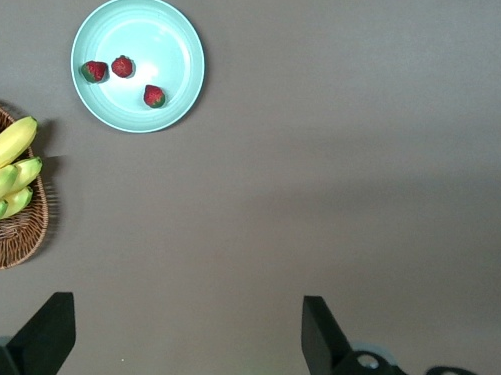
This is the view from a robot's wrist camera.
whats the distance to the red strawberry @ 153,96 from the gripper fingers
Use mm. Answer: 450
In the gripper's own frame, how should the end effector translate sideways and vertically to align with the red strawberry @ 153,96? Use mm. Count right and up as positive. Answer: [-78, 136]
